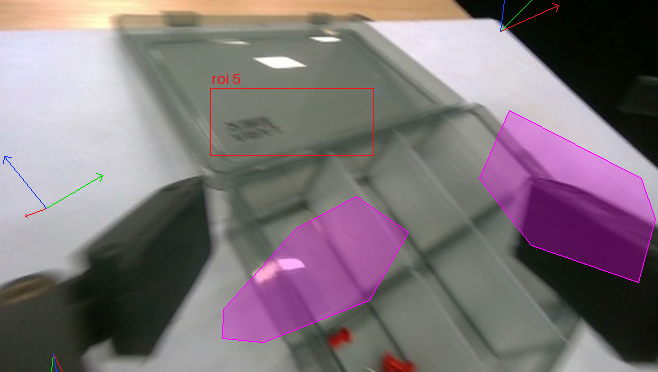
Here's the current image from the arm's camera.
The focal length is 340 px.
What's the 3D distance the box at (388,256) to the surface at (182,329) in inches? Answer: Approx. 3.5 inches
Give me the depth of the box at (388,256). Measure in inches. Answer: Approx. 5.7 inches
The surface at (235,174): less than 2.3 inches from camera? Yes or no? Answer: No
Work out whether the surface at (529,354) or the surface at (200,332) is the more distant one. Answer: The surface at (529,354)
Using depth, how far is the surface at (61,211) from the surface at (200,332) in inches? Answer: Approx. 3.0 inches
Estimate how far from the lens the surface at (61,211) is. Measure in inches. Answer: Approx. 5.5 inches
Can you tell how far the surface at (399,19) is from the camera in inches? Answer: Approx. 16.3 inches
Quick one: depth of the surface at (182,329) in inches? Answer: Approx. 5.2 inches
